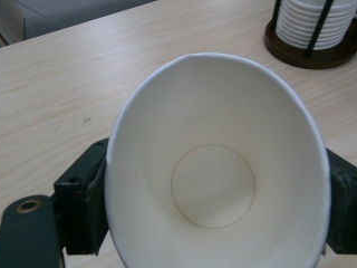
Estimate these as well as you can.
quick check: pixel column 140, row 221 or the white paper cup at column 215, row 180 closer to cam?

pixel column 140, row 221

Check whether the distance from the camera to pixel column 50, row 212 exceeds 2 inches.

yes

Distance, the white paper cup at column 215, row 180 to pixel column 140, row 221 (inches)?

2.3

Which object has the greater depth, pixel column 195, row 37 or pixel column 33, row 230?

pixel column 195, row 37

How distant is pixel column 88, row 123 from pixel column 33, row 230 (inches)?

8.3

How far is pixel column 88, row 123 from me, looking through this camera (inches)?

10.0

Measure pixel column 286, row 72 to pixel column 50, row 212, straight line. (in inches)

10.7

